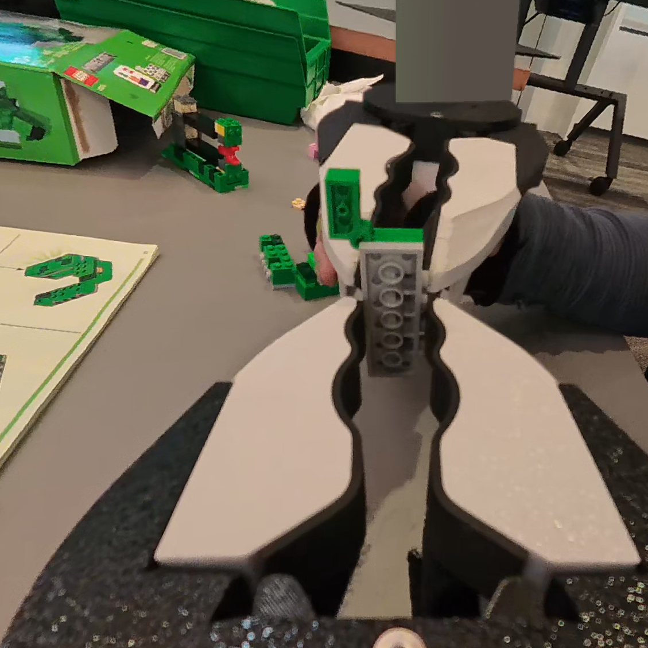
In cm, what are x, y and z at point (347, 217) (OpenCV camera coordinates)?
(0.8, -2.9, 12.8)

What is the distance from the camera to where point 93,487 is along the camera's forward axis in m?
0.212

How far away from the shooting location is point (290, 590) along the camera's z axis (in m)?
0.059

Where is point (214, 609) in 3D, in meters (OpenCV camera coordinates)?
(-0.013, 0.036, 0.059)

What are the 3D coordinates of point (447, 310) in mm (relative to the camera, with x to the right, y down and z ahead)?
(33, -3, 116)

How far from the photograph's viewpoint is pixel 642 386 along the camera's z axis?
28.6 centimetres

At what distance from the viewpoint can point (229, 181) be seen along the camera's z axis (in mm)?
448

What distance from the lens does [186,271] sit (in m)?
0.345

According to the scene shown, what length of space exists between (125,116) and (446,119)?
1.534 ft

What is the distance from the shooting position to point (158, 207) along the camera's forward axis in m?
0.415

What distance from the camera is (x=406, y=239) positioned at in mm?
120

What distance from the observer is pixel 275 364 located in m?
0.103

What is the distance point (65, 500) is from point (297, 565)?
175 mm

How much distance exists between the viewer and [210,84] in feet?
2.011
